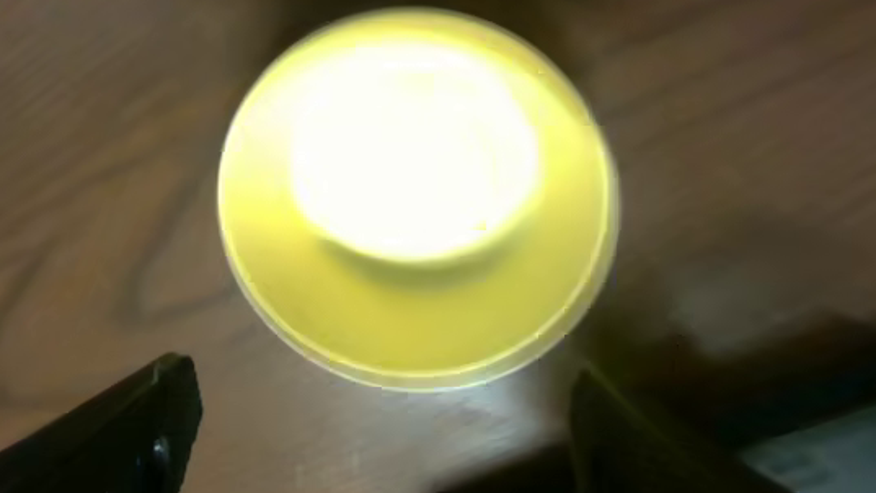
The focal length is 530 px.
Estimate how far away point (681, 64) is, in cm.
17.8
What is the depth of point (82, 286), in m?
0.24
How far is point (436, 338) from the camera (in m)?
0.19
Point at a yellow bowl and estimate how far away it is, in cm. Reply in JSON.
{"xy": [426, 309], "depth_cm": 19.8}
